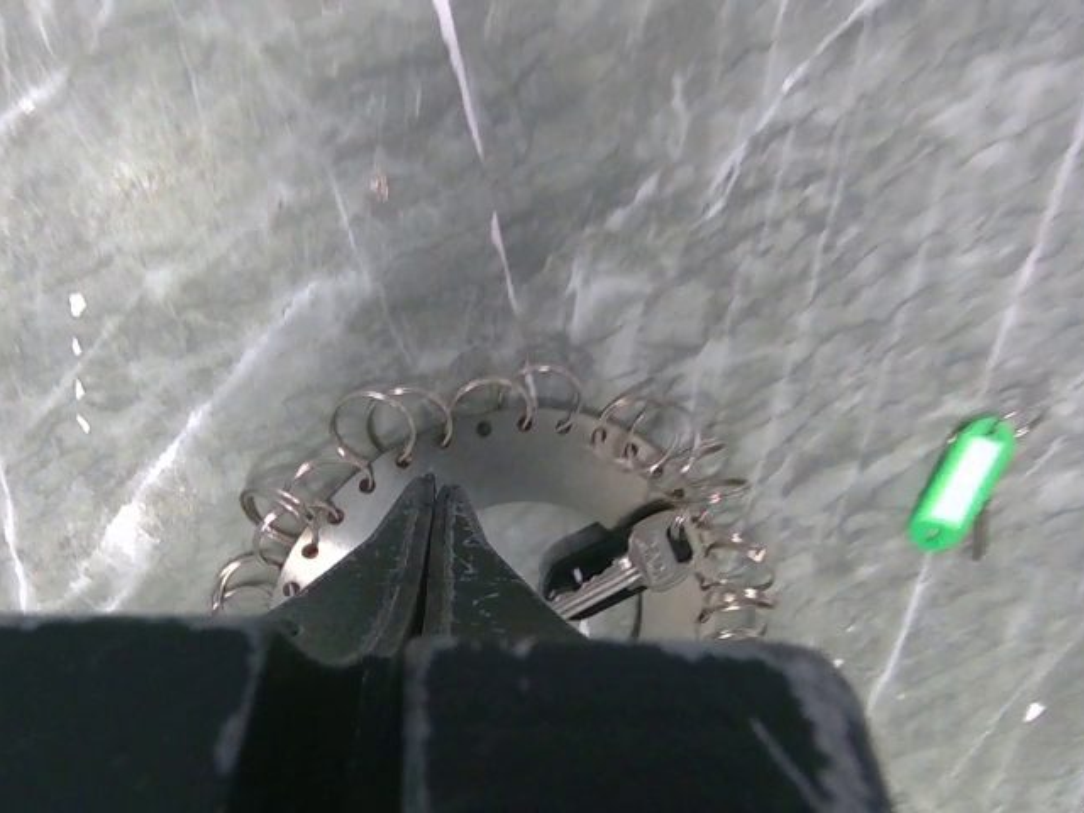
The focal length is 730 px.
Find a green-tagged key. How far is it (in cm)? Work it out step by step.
Position in the image: (981, 447)
Edge pixels: (927, 549), (998, 416)
Size in pixels = √((998 − 927)² + (549 − 416)²) = 151 px
Real size ≈ 4.9 cm
Distance = focal length × real size / size in pixels = 730 × 4.9 / 151 = 23.7 cm
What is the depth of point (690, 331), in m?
0.20
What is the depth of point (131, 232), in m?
0.17
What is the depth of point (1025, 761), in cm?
29.9
